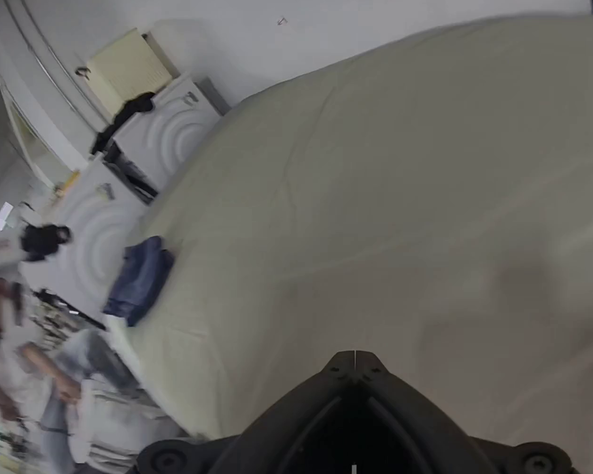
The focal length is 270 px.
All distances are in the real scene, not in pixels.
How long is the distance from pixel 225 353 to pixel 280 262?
12.6 centimetres

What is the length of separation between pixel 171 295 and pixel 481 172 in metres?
0.50

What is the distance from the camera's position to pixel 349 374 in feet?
0.28

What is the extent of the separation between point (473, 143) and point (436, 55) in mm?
391

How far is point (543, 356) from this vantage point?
4.44 inches

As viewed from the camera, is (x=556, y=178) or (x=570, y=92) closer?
(x=556, y=178)

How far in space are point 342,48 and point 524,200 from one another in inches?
41.91

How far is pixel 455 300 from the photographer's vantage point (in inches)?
6.98

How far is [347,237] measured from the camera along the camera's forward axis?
0.935 feet

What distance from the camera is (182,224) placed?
2.061ft

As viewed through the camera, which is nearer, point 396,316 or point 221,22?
point 396,316

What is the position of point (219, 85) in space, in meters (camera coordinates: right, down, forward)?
(-0.492, -0.875, 1.408)

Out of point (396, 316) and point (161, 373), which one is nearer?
point (396, 316)

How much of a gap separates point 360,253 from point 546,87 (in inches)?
14.61

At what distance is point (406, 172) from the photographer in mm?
291

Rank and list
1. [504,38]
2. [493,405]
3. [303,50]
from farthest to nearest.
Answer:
[303,50] > [504,38] > [493,405]

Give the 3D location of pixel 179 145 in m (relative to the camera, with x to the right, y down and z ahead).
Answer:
(-0.613, -0.450, 1.258)

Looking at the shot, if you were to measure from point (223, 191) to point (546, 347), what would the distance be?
0.60 meters

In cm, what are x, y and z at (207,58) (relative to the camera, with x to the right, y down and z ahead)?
(-55.3, -97.9, 126.6)

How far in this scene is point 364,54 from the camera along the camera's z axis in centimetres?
77.2

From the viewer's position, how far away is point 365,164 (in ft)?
1.13

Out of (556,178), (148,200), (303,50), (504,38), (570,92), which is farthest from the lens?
(148,200)

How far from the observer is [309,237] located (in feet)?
1.05
